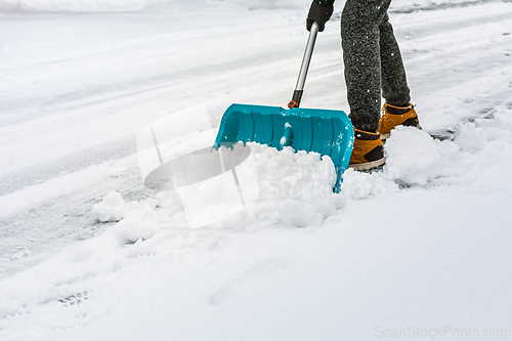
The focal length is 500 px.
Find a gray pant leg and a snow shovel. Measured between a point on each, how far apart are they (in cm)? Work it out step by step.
Gray pant leg: pixel (392, 68), depth ≈ 203.2 cm
Snow shovel: pixel (292, 125), depth ≈ 177.6 cm
Difference across the image ≈ 50.1 cm
Depth difference = 203.2 - 177.6 = 25.6 cm
Total distance = sqrt(difference across the image^2 + depth difference^2) = sqrt(50.1^2 + 25.6^2) = 56.3 cm
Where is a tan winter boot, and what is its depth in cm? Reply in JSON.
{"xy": [396, 119], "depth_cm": 208.4}
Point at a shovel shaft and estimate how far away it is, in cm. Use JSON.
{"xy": [304, 67], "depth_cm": 185.9}
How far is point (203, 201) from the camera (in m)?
1.506
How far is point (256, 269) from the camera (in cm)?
124.2
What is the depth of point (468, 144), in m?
1.814
